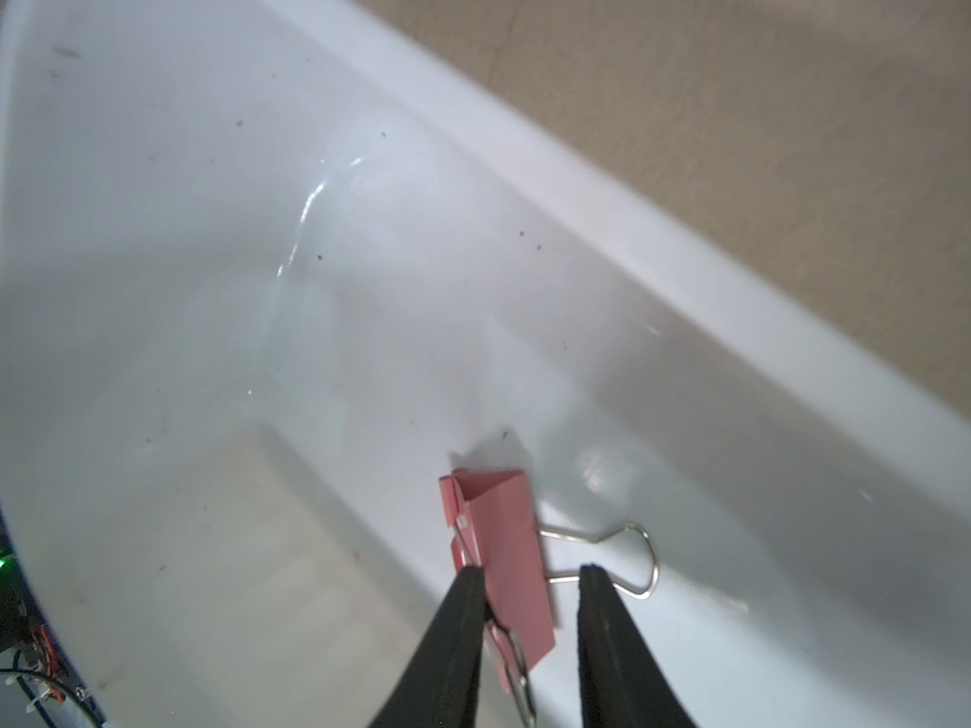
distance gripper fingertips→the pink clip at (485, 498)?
The fingertips are 2.7 centimetres from the pink clip at (485, 498).
